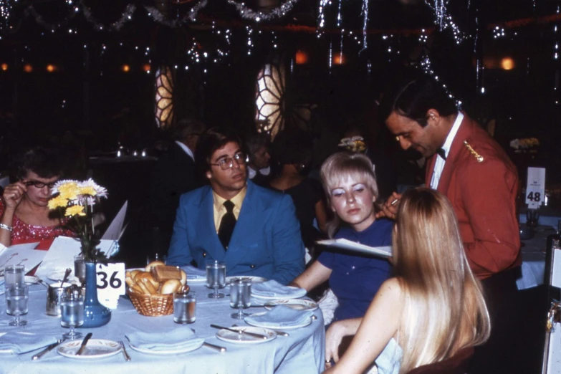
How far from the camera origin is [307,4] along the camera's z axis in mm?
9484

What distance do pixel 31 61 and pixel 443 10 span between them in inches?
462

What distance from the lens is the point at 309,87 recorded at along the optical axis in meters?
13.4

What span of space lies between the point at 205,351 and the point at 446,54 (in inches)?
340

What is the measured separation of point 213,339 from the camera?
2064 millimetres

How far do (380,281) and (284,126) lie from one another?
8.36 metres

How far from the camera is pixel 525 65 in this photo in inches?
488

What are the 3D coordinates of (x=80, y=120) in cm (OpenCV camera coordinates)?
(-525, -174, 1706)

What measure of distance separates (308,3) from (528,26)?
10.5 ft

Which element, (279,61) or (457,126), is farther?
(279,61)

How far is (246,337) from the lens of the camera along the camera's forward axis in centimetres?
206

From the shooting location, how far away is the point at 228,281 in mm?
2898

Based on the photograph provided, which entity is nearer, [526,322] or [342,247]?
[342,247]

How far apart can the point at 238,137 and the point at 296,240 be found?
2.16 feet

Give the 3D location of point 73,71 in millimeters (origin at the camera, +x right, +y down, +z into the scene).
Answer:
(-5365, -2998, 16844)

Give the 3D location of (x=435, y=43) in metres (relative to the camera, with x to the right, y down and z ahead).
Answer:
(2.45, -2.27, 10.27)

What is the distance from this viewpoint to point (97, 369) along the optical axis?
70.4 inches

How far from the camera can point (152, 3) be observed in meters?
8.40

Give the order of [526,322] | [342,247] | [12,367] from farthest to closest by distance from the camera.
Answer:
[526,322]
[342,247]
[12,367]

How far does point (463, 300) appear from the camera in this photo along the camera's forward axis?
6.46 ft

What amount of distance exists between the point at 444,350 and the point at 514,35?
11.2m

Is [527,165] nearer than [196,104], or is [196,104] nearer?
[527,165]

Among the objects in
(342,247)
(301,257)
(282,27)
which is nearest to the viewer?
(342,247)
